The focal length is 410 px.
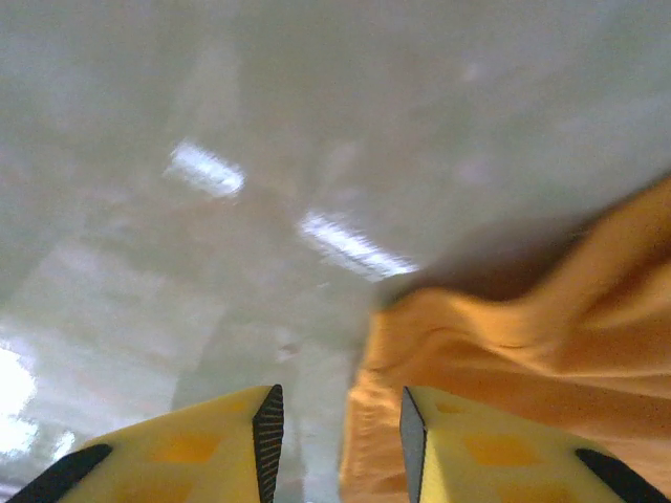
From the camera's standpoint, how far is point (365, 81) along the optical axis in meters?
0.098

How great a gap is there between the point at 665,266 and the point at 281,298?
0.118 m

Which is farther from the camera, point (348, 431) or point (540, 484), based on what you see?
point (348, 431)

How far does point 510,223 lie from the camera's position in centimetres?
12.4

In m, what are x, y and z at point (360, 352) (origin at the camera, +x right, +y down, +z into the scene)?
(0.010, 0.039, 0.160)

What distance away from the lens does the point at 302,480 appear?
0.228 m

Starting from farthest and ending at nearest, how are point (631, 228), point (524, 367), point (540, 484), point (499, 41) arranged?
1. point (524, 367)
2. point (631, 228)
3. point (499, 41)
4. point (540, 484)

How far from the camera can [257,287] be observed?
0.455 feet

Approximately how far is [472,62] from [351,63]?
0.028 meters

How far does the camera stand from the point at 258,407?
0.079 m

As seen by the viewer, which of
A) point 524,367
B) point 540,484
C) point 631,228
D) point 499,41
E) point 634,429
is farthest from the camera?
point 634,429

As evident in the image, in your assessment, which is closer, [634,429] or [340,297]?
[340,297]

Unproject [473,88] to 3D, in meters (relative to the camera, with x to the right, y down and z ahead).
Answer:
(0.033, -0.040, 0.099)

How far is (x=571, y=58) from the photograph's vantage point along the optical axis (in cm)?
9.5

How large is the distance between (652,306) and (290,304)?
0.377 ft

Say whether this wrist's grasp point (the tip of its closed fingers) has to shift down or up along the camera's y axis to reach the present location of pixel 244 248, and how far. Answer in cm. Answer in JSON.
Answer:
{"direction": "up", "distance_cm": 3.1}

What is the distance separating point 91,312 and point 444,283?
124 mm

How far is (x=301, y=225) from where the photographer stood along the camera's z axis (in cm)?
12.4

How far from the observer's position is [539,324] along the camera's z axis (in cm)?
13.2

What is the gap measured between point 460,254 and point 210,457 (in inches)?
3.76

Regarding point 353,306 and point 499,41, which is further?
point 353,306

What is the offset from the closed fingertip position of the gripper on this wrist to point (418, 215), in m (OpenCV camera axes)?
(0.024, -0.040, 0.027)

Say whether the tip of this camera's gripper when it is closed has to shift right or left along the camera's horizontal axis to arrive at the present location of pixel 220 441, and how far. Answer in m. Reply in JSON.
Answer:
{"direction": "left", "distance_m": 0.020}

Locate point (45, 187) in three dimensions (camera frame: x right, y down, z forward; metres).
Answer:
(-0.081, -0.018, 0.114)

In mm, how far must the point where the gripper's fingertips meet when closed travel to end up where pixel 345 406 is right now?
94

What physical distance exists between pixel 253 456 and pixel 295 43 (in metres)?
0.089

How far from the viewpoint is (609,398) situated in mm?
174
